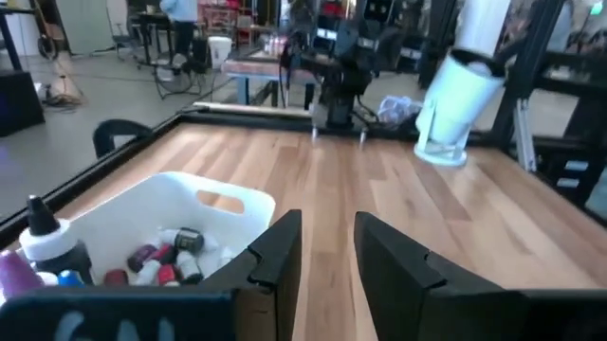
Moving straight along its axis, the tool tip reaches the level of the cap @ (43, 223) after seven centimetres.
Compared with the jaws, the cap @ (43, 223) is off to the left.
